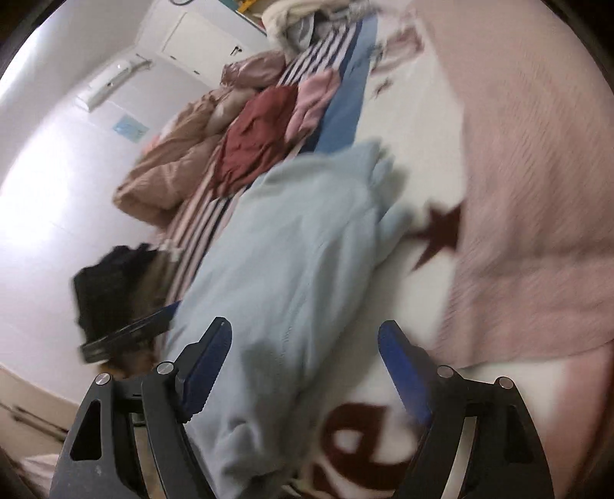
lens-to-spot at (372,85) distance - 25.9 cm.
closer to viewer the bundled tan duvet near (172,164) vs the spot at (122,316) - The spot at (122,316).
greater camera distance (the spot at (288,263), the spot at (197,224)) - The spot at (197,224).
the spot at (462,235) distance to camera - 10.8 cm.
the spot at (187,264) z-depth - 43.9 cm.
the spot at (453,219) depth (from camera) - 11.7 cm.
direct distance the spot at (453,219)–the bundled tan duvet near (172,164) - 94.3 cm.
